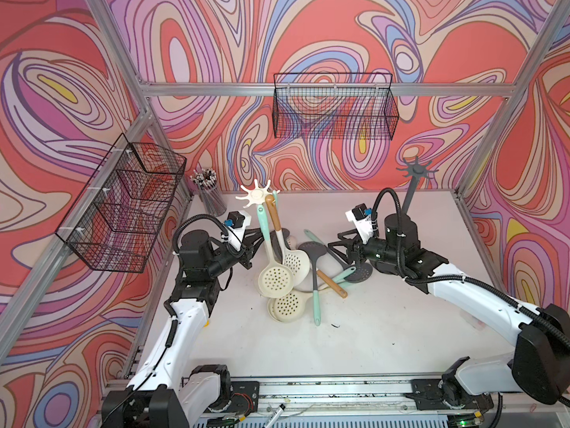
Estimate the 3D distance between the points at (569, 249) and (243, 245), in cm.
82.7
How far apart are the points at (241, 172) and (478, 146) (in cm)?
93.7
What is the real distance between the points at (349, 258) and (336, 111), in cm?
54.7
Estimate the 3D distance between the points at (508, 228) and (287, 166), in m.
0.828
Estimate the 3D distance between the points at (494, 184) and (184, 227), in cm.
104.6
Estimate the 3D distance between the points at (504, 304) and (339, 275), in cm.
53.2
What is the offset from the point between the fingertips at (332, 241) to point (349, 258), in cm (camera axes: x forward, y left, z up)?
-6.9, -3.6, -3.8
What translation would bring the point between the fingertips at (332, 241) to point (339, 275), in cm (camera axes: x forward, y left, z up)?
17.7, -3.4, -12.8
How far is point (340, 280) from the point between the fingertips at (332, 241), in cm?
22.2
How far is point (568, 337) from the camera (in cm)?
43.5
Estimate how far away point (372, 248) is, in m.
0.690
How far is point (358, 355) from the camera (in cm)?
82.6
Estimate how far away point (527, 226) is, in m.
0.880
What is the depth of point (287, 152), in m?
1.116
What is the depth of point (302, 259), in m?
0.878
